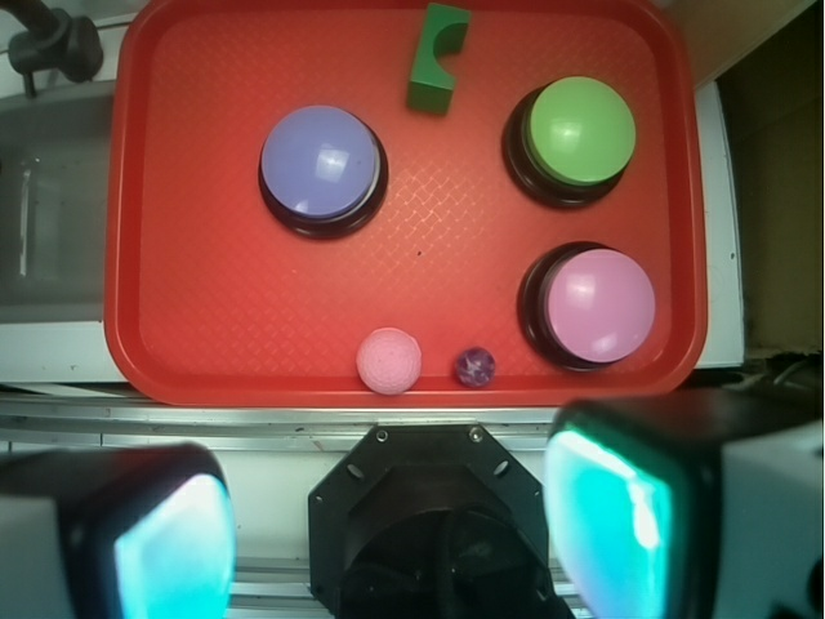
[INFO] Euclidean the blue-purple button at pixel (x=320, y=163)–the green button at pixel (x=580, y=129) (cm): 16
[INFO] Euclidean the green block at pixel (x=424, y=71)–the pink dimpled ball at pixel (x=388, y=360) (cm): 19
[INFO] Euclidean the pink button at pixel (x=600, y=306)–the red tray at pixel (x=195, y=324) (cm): 26
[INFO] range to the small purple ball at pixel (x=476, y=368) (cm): 27
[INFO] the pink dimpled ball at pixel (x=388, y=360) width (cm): 4
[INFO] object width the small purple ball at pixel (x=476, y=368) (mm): 26
